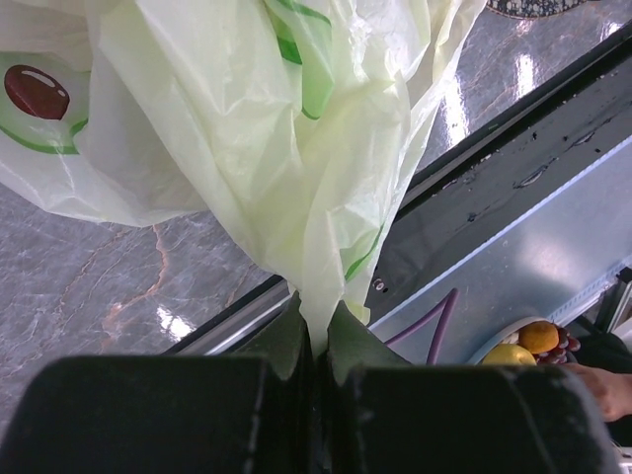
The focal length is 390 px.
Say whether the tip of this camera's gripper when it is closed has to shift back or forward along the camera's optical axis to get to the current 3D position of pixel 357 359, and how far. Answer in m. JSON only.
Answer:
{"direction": "back", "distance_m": 0.071}

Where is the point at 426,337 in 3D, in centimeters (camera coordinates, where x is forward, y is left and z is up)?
(50.4, -13.6, -12.9)

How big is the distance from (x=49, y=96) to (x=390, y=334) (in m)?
0.391

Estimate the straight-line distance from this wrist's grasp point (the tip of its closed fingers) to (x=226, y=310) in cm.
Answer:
18.2

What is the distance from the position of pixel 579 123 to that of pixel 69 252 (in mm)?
448

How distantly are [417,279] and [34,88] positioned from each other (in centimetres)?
34.9

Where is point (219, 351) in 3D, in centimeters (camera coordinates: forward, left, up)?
(32.5, 8.6, -9.5)

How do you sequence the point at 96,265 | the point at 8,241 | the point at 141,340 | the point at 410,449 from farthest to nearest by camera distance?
the point at 141,340, the point at 96,265, the point at 8,241, the point at 410,449

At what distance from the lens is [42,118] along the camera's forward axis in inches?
6.46

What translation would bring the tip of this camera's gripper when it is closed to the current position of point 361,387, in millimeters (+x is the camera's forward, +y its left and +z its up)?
(-114, -5, 5)

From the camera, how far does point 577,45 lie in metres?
0.316

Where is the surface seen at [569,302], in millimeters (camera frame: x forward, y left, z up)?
(697, -450, -117)

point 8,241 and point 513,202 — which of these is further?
point 513,202

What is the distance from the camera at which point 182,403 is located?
31 mm

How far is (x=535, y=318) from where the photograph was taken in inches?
24.87

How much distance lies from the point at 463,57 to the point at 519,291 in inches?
15.85

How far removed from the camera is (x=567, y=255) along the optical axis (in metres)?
0.563

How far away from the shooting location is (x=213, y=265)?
0.910 ft

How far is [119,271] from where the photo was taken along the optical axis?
24.5cm

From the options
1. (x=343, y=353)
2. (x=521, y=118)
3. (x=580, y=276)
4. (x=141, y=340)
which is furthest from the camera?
(x=580, y=276)

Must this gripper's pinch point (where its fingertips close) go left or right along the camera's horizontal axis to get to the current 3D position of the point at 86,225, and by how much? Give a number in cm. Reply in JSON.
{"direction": "left", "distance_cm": 13.1}

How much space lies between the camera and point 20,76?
0.157 meters

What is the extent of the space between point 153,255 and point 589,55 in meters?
0.388

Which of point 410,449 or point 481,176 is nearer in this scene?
point 410,449

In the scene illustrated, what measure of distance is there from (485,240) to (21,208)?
1.328 feet

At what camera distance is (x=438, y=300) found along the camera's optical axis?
0.461 metres
